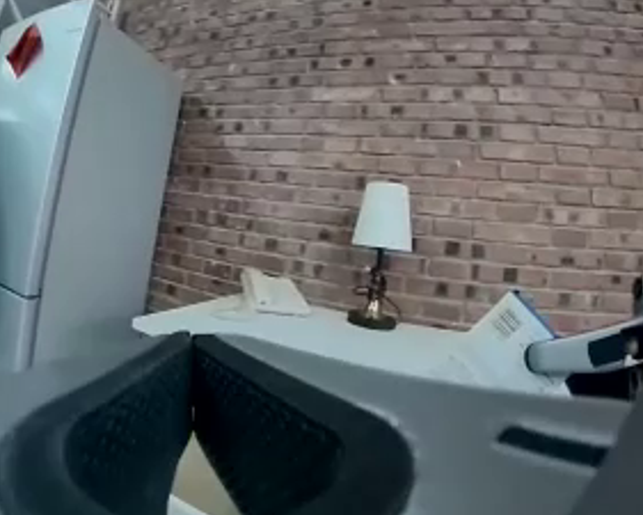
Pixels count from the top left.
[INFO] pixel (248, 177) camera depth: 1162 millimetres
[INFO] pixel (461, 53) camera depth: 1039 millimetres
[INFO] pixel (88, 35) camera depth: 617 millimetres
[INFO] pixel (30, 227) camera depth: 625 millimetres
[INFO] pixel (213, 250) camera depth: 1186 millimetres
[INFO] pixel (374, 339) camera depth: 862 millimetres
